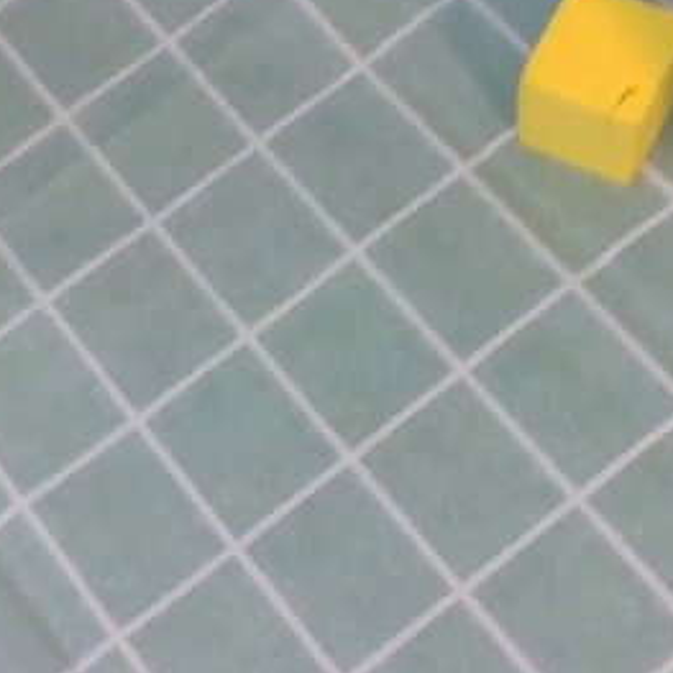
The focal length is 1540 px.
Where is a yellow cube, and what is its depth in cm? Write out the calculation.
Location: (605, 75)
Opposite edges: (533, 53), (672, 107)
Span in the image = √((672 − 533)² + (107 − 53)²) = 149 px
Physical span ≈ 4.4 cm
Depth = focal length × physical span ÷ span in the image = 1540 × 4.4 ÷ 149 = 45.5 cm
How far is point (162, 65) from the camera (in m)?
0.50
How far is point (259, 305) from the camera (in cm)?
46.7
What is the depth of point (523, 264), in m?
0.46
